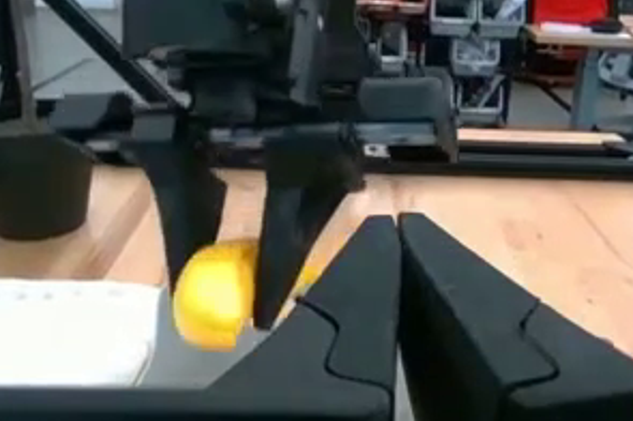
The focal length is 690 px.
Can I get the width of the curved yellow banana? Tell me briefly. Answer: Approximately 2.9 centimeters.
Compute the depth of the curved yellow banana in camera coordinates. Answer in a sentence. Answer: The camera is 25.8 centimeters from the curved yellow banana.
